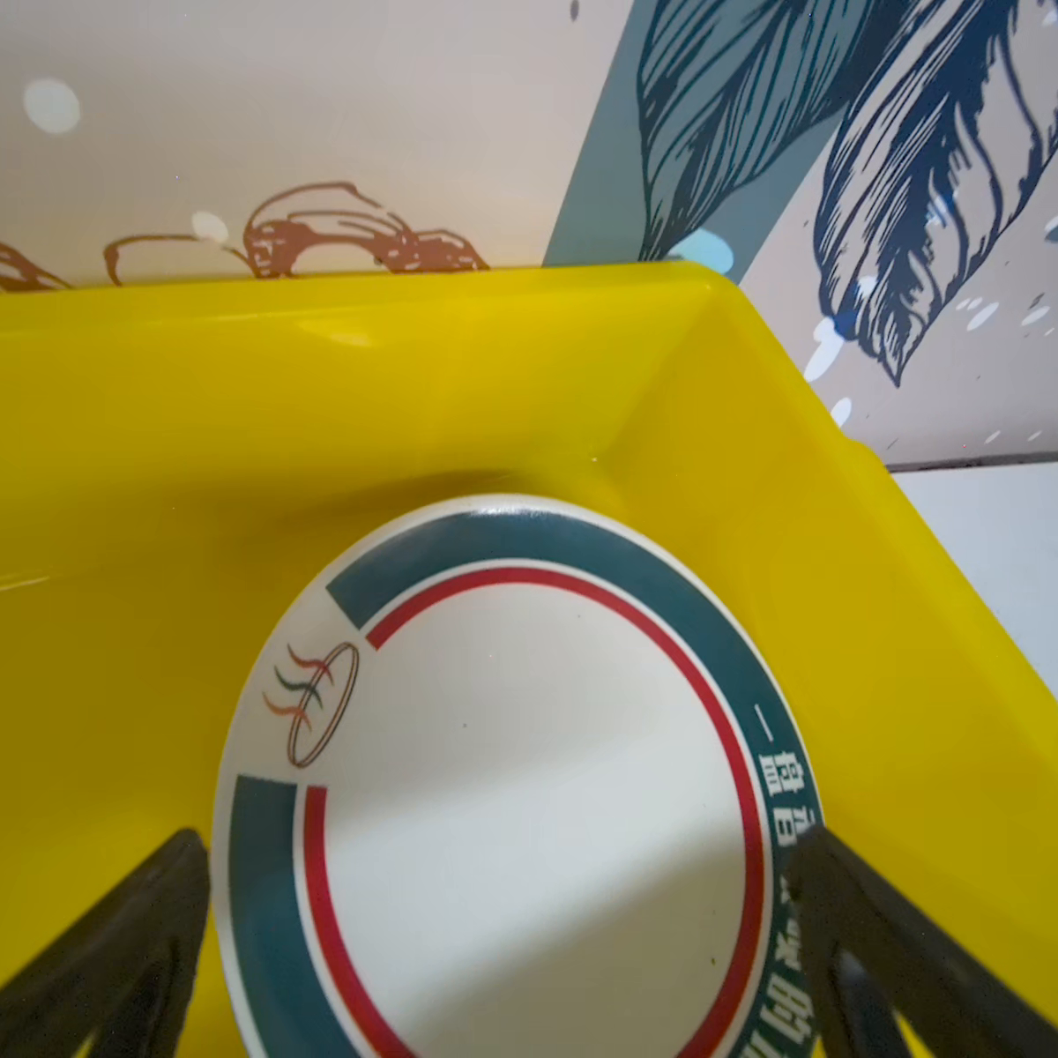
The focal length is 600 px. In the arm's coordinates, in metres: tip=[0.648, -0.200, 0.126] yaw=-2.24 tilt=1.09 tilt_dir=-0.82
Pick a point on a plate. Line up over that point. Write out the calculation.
Plate: pixel (515, 806)
Where the gripper would land: (411, 899)
Gap right in the image ≈ 0.028 m
Gap up in the image ≈ 0.022 m
Image right, in the arm's axes = (cos(yaw), sin(yaw)) = (cos(-2.24), sin(-2.24)) = (-0.620, -0.784)
Image up, in the arm's axes = (-sin(yaw), cos(yaw)) = (0.784, -0.620)
Move = gap right × image right + gap up × image up = 0.028 × (-0.620, -0.784) + 0.022 × (0.784, -0.620) = (0.000, -0.036) m
New position = tip + move = (0.648, -0.200) + (0.000, -0.036) = (0.648, -0.236) m
Length of the move = √(0.000² + (-0.036)²) = 0.036 m
Lined up already (within 0.02 m)? 0.036 ≥ 0.02, so no
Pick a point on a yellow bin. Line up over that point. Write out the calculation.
Yellow bin: pixel (3, 512)
Where the gripper would land: (411, 899)
Gap right in the image ≈ -0.117 m
Gap up in the image ≈ 0.081 m
Image right, in the arm's axes = (cos(yaw), sin(yaw)) = (cos(-2.24), sin(-2.24)) = (-0.620, -0.784)
Image up, in the arm's axes = (-sin(yaw), cos(yaw)) = (0.784, -0.620)
Move = gap right × image right + gap up × image up = -0.117 × (-0.620, -0.784) + 0.081 × (0.784, -0.620) = (0.136, 0.042) m
New position = tip + move = (0.648, -0.200) + (0.136, 0.042) = (0.784, -0.158) m
Length of the move = √(0.136² + 0.042²) = 0.142 m
Lined up already (within 0.02 m)? 0.142 ≥ 0.02, so no
